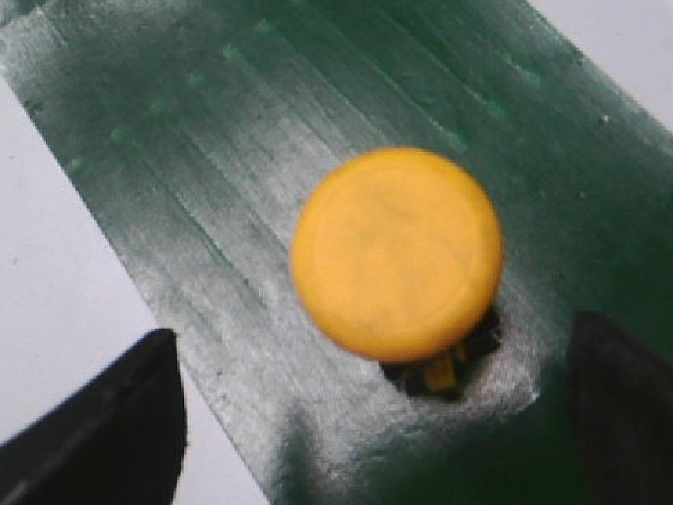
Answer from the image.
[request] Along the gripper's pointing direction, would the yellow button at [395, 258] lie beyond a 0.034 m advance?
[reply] nope
